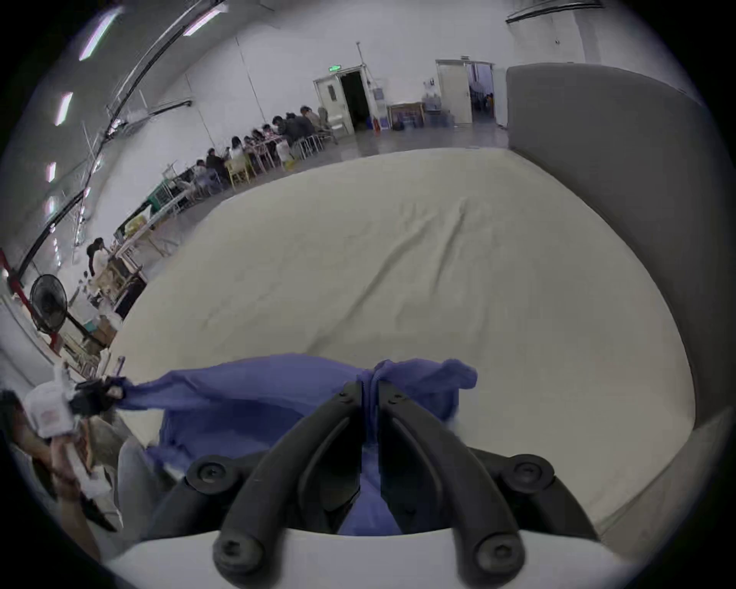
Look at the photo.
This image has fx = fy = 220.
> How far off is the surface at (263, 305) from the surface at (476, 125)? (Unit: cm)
739.1 cm.
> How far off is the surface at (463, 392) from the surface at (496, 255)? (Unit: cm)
28.0 cm.
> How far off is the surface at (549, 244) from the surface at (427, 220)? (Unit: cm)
30.6 cm.
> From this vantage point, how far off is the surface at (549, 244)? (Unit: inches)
14.6 in.
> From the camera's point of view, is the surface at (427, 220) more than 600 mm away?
Nope.
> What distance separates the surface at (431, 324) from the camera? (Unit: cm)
32.2 cm.
